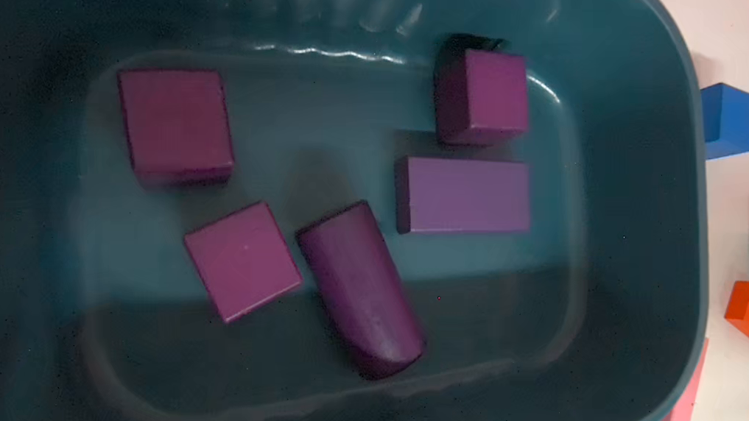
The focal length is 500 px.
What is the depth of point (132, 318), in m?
0.171
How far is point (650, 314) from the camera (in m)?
0.220
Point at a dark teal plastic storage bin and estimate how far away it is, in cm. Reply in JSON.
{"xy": [139, 416], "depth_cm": 17.0}
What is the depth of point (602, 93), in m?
0.232
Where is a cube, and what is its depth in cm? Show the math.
Position in the image: (242, 259)
Endpoints: (202, 281), (285, 242)
Span in pixels = sqrt((285 - 202)^2 + (281 - 242)^2) = 92 px
True span: about 2.8 cm
Distance = focal length * true span / span in pixels = 500 * 2.8 / 92 = 15.2 cm
